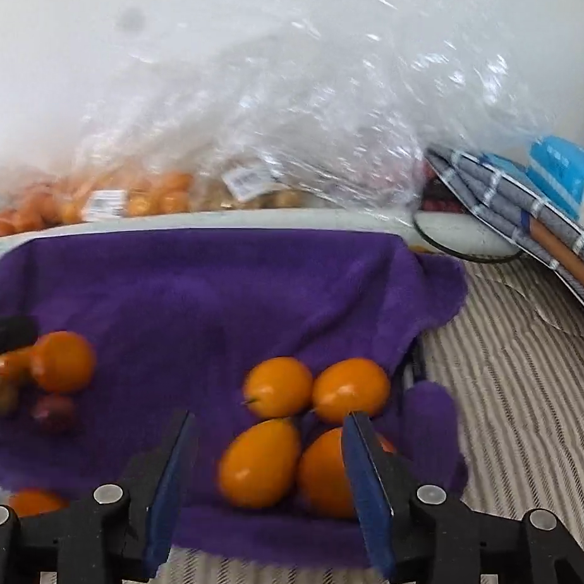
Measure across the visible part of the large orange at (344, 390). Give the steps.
True size ~ 3.8 cm
Edge pixels: (312, 398), (389, 381)
Apparent size = sqrt((389 - 312)**2 + (398 - 381)**2) = 79 px
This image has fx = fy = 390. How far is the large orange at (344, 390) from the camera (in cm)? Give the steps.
Depth = focal length * true size / apparent size = 390 * 3.8 / 79 = 18.8 cm
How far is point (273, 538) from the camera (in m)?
0.131
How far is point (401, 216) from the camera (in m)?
0.280
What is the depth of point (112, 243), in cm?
30.2
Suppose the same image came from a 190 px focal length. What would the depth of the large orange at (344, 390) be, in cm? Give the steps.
Depth = focal length * true size / apparent size = 190 * 3.8 / 79 = 9.1 cm
